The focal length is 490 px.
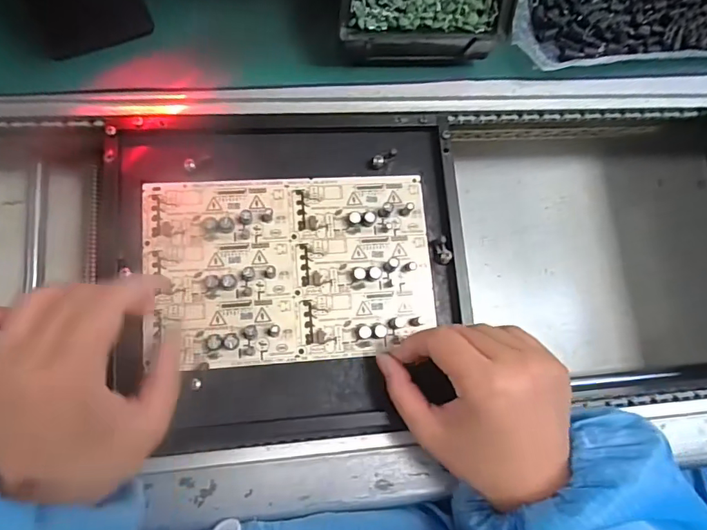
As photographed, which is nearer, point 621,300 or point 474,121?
point 474,121

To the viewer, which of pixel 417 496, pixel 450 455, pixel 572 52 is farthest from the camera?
pixel 572 52

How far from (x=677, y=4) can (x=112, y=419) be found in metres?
0.539

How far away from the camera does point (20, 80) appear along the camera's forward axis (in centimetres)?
33.9

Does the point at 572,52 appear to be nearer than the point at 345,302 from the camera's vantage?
No

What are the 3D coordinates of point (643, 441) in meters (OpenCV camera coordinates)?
(0.165, 0.101, 0.286)

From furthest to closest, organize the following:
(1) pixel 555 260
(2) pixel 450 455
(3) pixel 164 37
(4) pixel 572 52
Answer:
(1) pixel 555 260
(4) pixel 572 52
(3) pixel 164 37
(2) pixel 450 455

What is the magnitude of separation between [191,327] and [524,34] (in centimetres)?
35.3

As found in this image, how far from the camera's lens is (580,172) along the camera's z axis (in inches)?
20.72

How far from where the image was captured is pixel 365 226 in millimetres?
368

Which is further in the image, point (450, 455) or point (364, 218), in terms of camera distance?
point (364, 218)

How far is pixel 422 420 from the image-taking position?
31.1 cm

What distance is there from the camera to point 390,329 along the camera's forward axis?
14.17 inches

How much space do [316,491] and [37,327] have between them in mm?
196

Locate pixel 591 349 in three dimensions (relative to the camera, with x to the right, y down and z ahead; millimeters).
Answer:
(237, 84, 499)

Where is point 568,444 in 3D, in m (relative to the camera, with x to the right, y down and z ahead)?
(0.129, 0.108, 0.300)

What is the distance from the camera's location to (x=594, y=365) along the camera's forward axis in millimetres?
494

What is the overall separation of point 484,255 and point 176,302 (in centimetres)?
30.6

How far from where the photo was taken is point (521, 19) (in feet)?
1.342

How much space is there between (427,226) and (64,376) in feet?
0.853

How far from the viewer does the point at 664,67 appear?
0.427 metres

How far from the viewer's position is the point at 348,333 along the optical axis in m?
0.354

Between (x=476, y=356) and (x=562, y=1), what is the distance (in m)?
0.326
